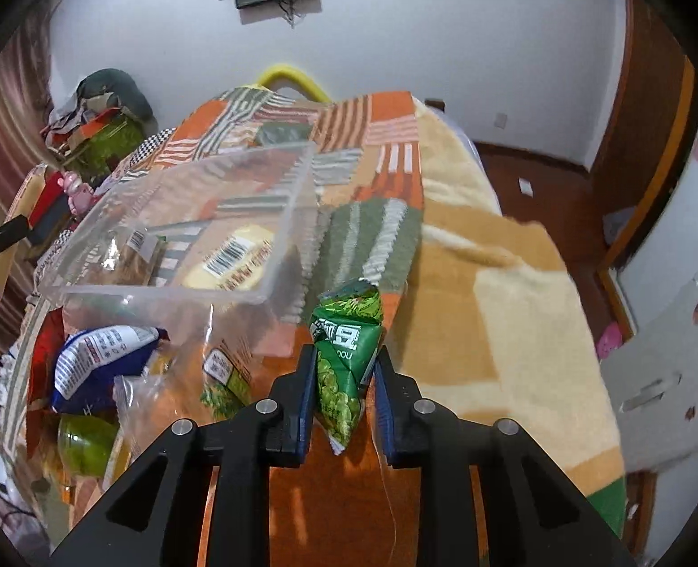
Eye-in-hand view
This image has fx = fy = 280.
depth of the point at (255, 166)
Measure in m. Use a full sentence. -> The point at (255, 166) appears at a camera distance of 0.224 metres.
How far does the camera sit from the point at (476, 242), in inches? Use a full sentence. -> The camera sees the point at (476, 242) at a depth of 8.2 inches.
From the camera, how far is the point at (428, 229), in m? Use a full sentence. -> The point at (428, 229) is at a depth of 0.212 metres.
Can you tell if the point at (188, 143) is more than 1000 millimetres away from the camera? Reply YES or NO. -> NO
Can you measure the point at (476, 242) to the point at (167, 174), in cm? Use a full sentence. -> The actual distance between the point at (476, 242) and the point at (167, 174) is close to 29.9 centimetres.
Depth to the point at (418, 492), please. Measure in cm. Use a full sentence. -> In camera coordinates, the point at (418, 492) has a depth of 10.7 centimetres.
